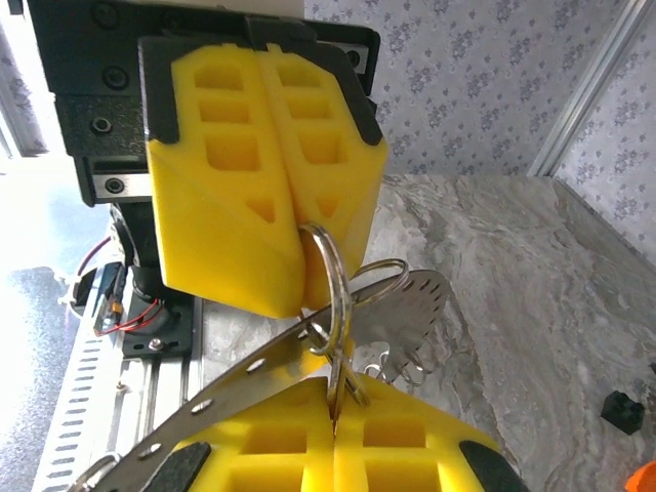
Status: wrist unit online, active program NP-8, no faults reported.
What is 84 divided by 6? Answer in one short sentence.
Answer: 84 divided by 6 is 14.
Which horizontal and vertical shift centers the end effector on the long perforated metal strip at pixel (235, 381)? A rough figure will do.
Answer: left 20 millimetres / up 13 millimetres
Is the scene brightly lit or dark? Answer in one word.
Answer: Bright
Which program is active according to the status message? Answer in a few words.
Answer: Program NP-8
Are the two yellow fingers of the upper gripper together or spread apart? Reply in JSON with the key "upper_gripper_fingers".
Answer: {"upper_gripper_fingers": "together"}
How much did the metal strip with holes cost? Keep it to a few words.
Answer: Can't tell from the photo.
